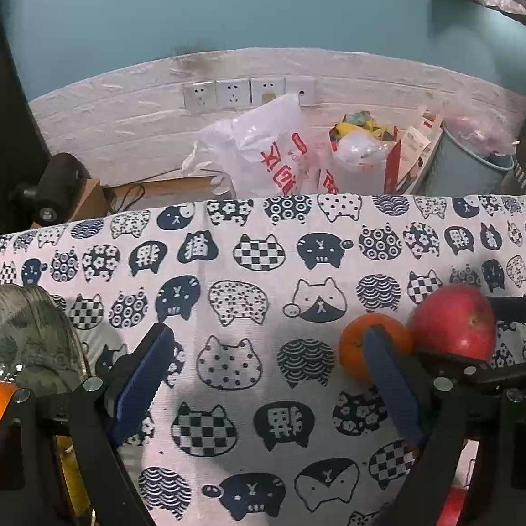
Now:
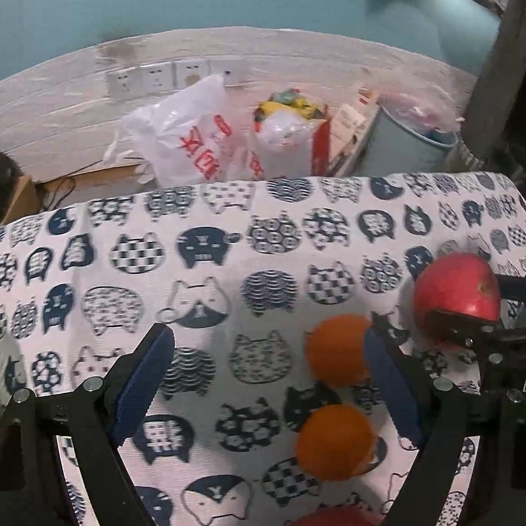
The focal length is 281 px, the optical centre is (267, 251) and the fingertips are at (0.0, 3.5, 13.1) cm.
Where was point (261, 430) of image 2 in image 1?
[371, 416]
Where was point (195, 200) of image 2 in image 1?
[311, 208]
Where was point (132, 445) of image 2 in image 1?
[255, 432]
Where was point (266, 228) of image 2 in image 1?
[374, 237]
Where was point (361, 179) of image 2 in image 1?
[445, 198]
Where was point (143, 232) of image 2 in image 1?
[264, 234]
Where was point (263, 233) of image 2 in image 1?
[371, 242]
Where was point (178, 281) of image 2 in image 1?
[300, 279]
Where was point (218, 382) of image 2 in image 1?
[336, 371]
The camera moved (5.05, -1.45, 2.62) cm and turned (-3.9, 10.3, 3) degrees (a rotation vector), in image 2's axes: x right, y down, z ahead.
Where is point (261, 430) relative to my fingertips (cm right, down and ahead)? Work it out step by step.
In image 1: (371, 416)
Lens distortion: too large to triangulate
Depth by eye ≈ 14.9 cm
Right of the camera ≈ -0.3 cm
Down from the camera ≈ 11.2 cm
Offset = (right, down, depth) - fingertips = (-0.3, 11.2, 14.9) - (0.0, 3.5, 13.1) = (-0.3, 7.7, 1.8) cm
Would closing now pinch that exact spot? no
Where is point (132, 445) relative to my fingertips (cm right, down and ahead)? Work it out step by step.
In image 1: (255, 432)
Lens distortion: too large to triangulate
Depth by eye ≈ 12.1 cm
Right of the camera ≈ -8.0 cm
Down from the camera ≈ 11.5 cm
Offset = (right, down, depth) - fingertips = (-8.0, 11.5, 12.1) - (0.0, 3.5, 13.1) = (-8.0, 8.0, -1.0) cm
Would closing now pinch that exact spot? no
